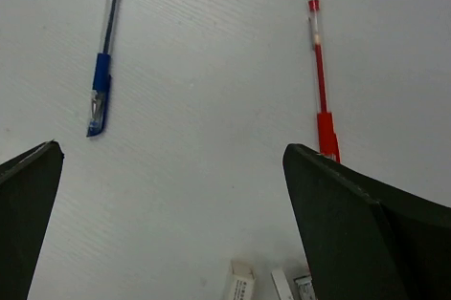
**Question:** Give the horizontal offset in the image from the fingertips to the red pen at (319,82).
**Answer:** Right 10.7 cm

**Question:** From the fingertips, how far forward (along the gripper axis) is the red pen at (319,82)?
**Answer:** 10.6 cm

